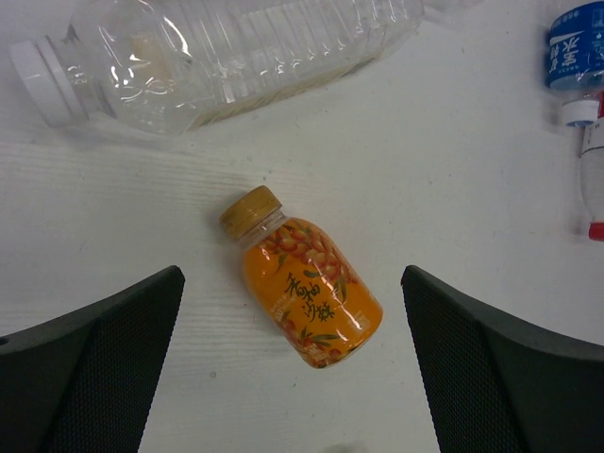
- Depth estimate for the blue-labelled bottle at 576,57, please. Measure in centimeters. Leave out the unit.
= 37.2
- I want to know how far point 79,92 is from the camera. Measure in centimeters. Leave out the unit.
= 17.3
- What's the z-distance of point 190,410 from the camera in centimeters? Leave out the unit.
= 24.9
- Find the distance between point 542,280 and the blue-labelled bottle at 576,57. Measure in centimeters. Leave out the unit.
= 23.9
